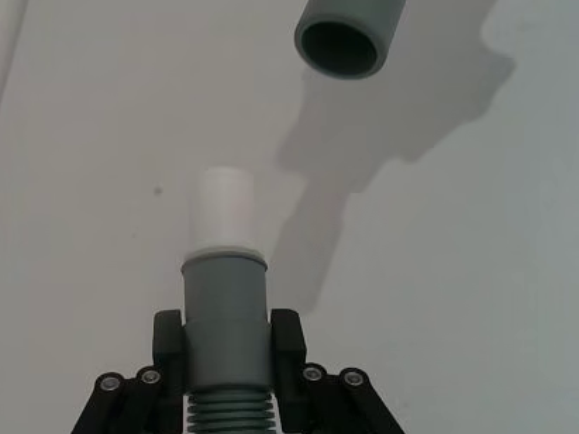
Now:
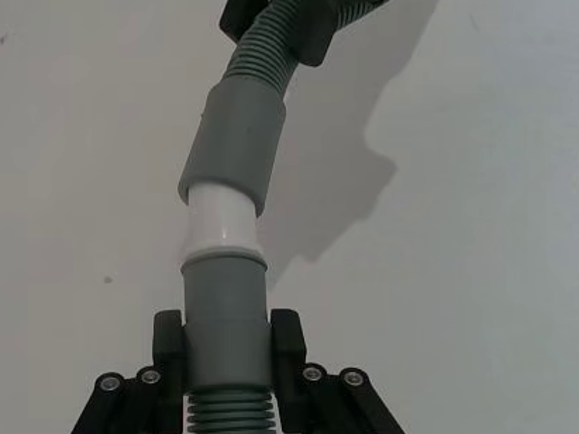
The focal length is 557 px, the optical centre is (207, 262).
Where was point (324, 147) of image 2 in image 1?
[434, 44]
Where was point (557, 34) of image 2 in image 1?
out of view
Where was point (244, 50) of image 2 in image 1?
out of view
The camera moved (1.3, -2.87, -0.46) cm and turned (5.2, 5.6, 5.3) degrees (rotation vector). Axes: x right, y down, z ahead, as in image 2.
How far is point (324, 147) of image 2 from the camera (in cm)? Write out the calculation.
Match in image 1: (434, 44)
Lens distortion: small
With the camera's turn undone = (434, 44) rotated by (-5.2, -5.6, -5.3) degrees = (350, 90)
Parallax in y = 90 − 147 = -57 px
Pixels from centre = 90 − 262 = -172 px
Depth = (focal length × move down − pixels from centre × move ahead) ÷ parallax = (557 × (-2.87) − (-172) × (-0.46)) ÷ (-57) = (-1598.59 − 79.12) ÷ (-57) = -1677.71 ÷ (-57) = 29.4 cm
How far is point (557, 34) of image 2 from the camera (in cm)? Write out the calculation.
Match in image 1: out of view, so can't triangulate
Estimated depth ≈ 25.6 cm
